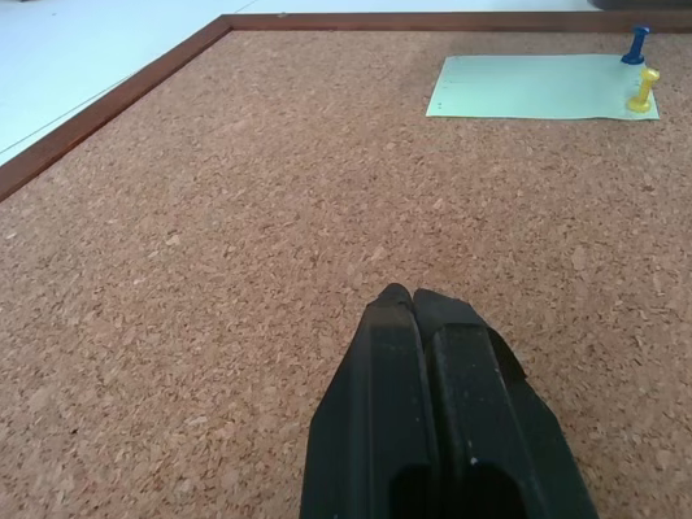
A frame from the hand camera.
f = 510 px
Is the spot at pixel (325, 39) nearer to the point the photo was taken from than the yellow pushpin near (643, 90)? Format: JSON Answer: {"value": false}
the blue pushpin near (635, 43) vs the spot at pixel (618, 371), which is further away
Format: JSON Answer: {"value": "blue pushpin near (635, 43)"}
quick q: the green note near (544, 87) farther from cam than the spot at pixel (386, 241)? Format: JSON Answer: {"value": true}
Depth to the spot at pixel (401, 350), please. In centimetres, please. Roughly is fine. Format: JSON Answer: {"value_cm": 7}
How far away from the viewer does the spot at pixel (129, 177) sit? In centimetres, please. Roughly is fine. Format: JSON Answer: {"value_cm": 19}
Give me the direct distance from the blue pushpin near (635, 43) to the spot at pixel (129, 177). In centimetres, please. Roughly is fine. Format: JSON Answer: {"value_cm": 19}
